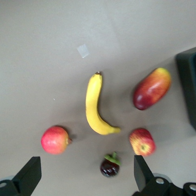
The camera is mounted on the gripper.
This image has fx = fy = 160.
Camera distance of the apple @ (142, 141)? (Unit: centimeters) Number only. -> 42.5
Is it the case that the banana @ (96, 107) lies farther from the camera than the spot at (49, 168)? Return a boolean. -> False
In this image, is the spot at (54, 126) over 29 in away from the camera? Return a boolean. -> False
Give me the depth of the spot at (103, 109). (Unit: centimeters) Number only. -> 46.5
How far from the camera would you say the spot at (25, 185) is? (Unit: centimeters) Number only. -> 11.8
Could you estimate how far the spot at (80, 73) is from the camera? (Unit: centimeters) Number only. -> 43.5
